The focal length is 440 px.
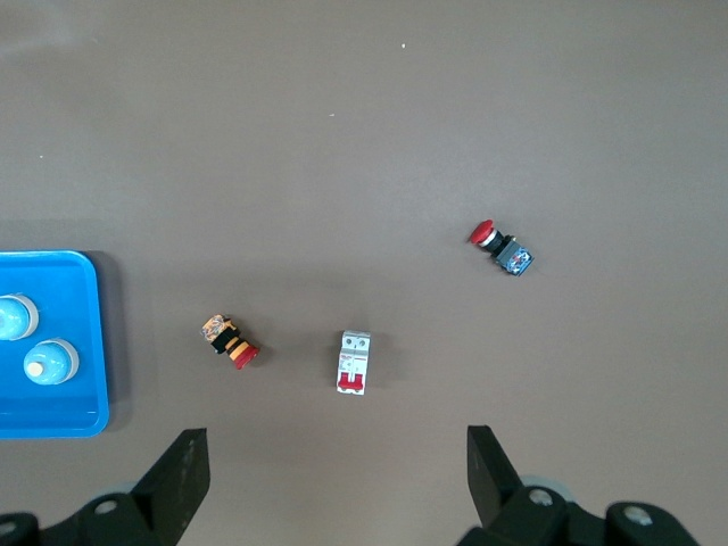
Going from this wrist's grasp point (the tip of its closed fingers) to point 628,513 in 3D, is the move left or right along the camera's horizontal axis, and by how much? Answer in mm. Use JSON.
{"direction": "right", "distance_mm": 68}

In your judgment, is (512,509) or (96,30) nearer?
(512,509)

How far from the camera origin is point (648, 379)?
60.5 cm

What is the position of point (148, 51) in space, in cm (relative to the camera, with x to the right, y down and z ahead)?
(-29.1, -29.7, 58.0)

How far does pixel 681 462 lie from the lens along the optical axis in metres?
0.616

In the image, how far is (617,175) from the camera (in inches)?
22.71

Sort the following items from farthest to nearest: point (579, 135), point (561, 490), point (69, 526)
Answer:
point (561, 490), point (579, 135), point (69, 526)

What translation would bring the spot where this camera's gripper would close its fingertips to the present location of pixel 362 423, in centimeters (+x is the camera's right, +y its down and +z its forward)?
(0.5, 15.3, 46.3)

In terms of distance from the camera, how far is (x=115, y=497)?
0.354 ft

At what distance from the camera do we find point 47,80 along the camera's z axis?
589mm

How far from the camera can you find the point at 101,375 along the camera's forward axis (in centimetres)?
60.0

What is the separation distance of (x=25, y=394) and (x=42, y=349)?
10.1 cm

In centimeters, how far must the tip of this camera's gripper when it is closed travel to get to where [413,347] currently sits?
45.7

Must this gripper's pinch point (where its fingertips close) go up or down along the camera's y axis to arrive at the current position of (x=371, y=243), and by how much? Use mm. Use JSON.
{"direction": "up", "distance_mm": 101}

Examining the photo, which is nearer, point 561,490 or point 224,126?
point 224,126

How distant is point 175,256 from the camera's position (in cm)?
60.9

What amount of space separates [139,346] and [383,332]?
0.350 meters

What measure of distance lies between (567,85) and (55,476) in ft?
2.998

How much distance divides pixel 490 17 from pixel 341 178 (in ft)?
0.919

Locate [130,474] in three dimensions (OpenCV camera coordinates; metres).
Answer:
(-0.352, 0.298, 0.649)

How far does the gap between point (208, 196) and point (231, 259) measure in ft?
0.301

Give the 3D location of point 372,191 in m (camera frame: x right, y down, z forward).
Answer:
(0.008, -0.111, 0.591)

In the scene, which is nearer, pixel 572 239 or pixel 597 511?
pixel 572 239

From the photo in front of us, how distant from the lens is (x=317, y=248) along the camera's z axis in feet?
1.973

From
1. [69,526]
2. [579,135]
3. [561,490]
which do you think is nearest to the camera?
[69,526]

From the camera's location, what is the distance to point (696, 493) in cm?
62.0

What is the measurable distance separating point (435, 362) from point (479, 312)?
0.304ft
